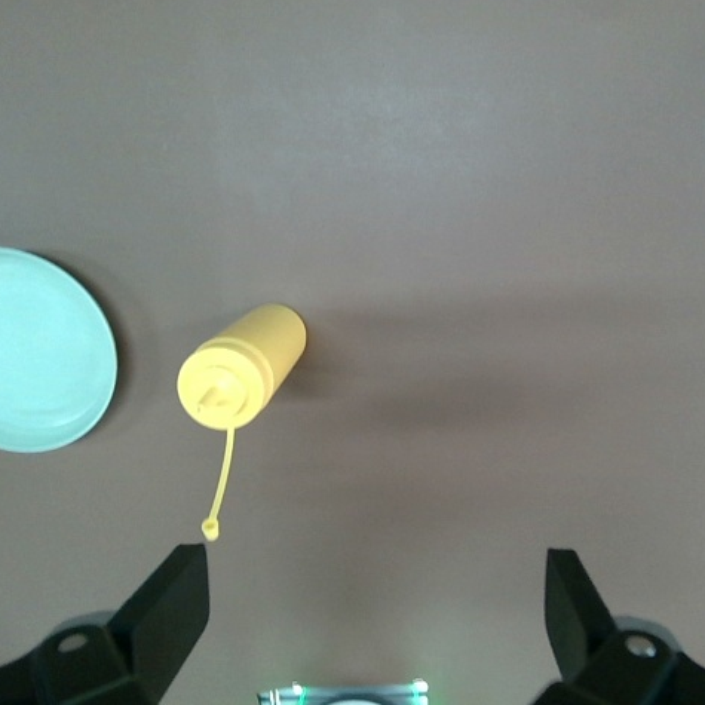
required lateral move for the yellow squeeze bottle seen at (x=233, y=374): left
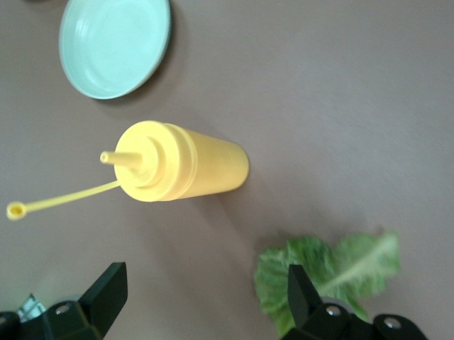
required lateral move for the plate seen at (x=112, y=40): left
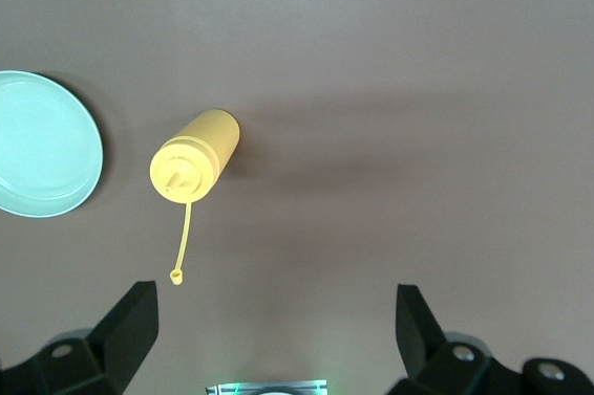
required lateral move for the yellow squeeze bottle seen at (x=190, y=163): left
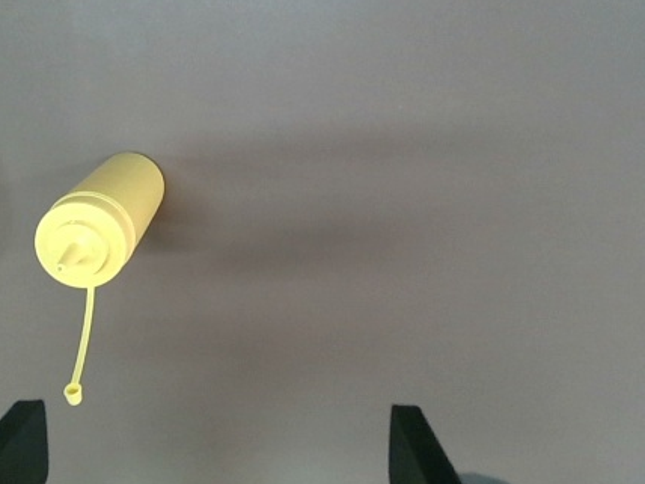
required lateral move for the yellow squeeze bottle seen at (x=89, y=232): left
